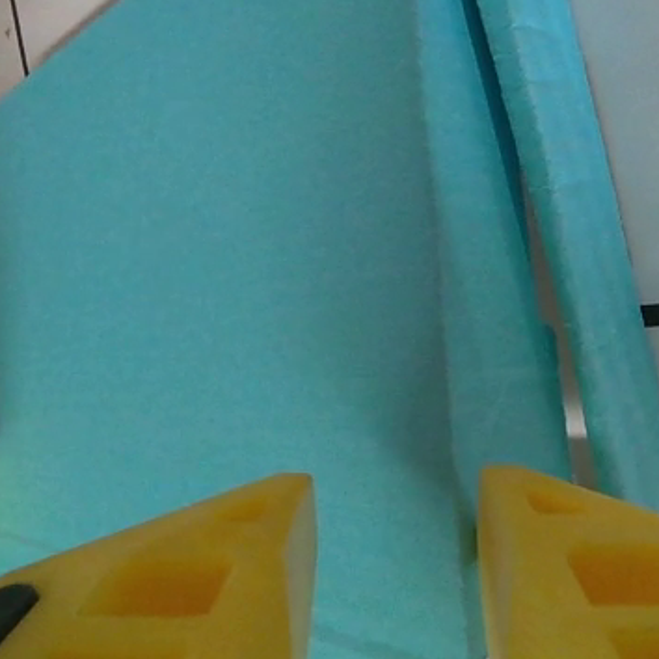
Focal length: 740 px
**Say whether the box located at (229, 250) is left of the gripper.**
Yes

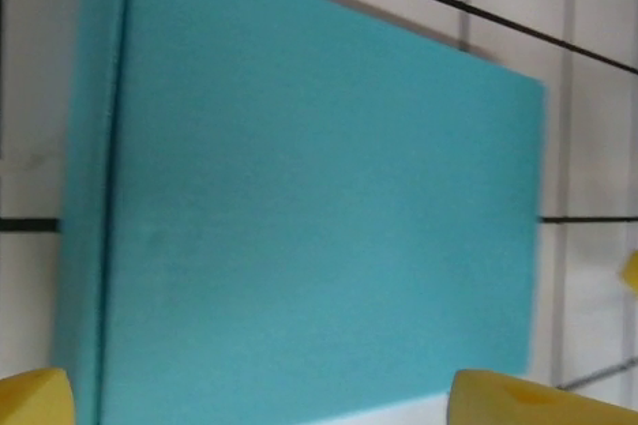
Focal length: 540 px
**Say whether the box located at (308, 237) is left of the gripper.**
No

